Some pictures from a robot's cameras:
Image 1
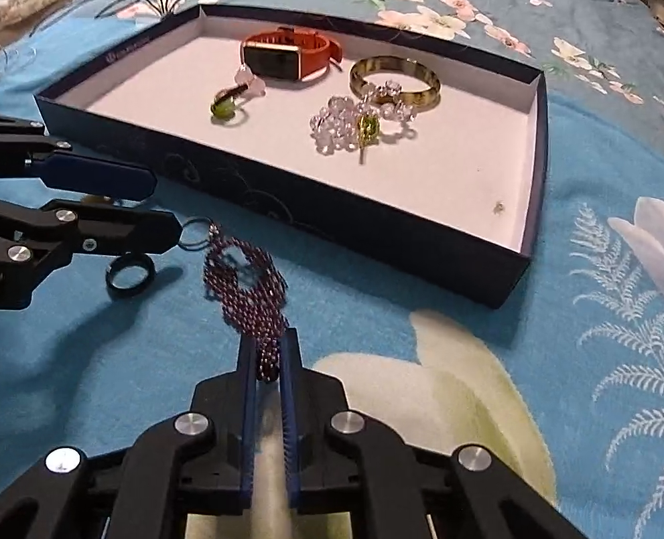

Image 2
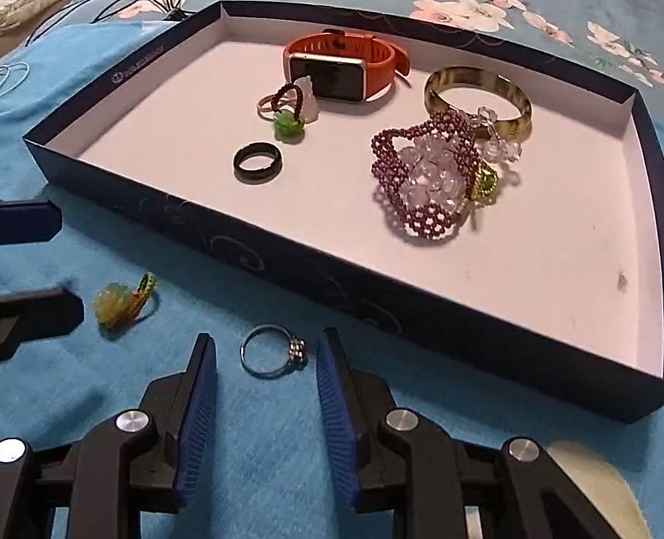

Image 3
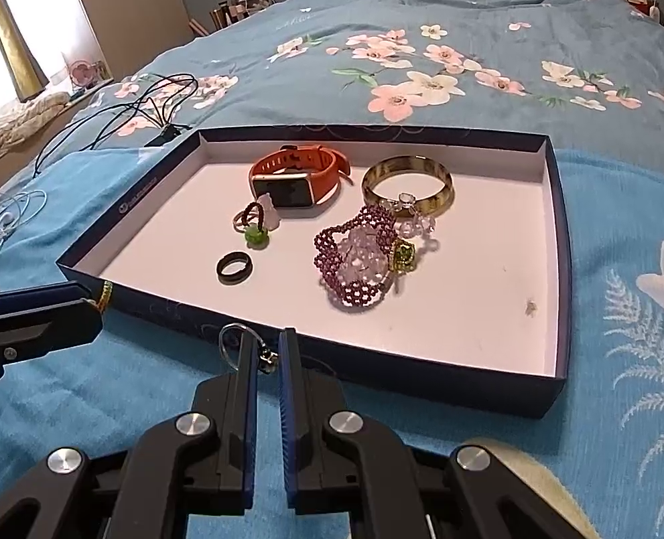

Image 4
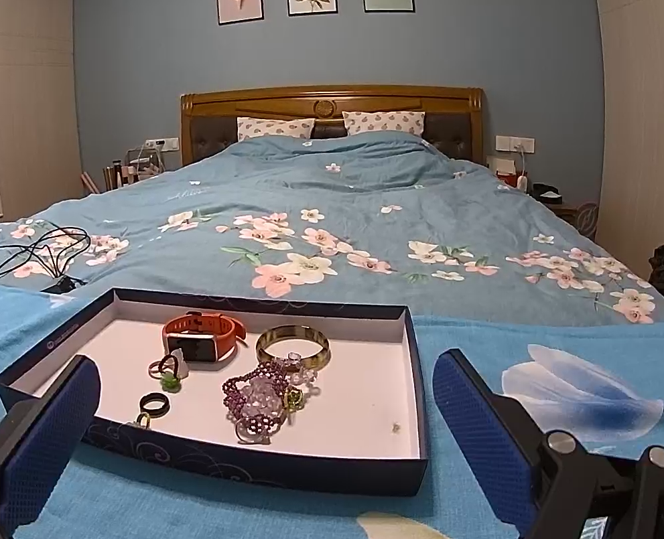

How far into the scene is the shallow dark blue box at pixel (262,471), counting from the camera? 20.7 centimeters.
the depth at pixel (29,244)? 86.9 centimeters.
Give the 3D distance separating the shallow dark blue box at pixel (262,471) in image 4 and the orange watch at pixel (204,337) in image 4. 14.2 centimeters.
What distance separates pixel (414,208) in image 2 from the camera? 15.9 centimeters.
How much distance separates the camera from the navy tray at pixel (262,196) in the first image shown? 17.2 centimeters.
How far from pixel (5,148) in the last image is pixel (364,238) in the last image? 230.8 centimeters.
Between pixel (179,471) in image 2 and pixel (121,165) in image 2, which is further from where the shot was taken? Pixel (121,165) in image 2.
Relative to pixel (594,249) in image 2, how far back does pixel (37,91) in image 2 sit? 10.1 centimeters.
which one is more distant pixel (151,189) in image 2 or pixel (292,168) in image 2 Pixel (292,168) in image 2.
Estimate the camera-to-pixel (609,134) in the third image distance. 42.3 centimeters.
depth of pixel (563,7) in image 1 79.6 centimeters.
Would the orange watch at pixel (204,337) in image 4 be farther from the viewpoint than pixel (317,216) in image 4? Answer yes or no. No.
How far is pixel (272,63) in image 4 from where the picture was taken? 219.5 centimeters.
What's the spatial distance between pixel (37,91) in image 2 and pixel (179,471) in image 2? 33.8 centimeters.
